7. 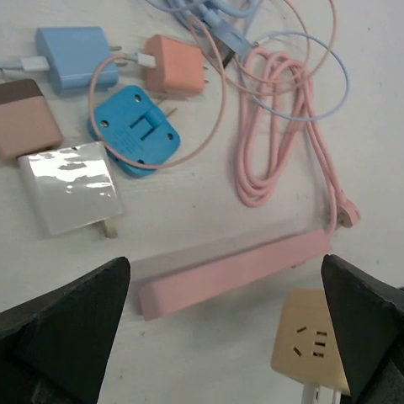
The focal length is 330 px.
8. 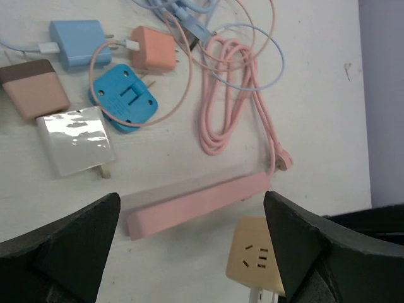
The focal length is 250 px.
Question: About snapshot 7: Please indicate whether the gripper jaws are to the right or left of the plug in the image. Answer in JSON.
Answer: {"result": "right"}

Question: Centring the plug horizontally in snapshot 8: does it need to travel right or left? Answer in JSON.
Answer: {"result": "right"}

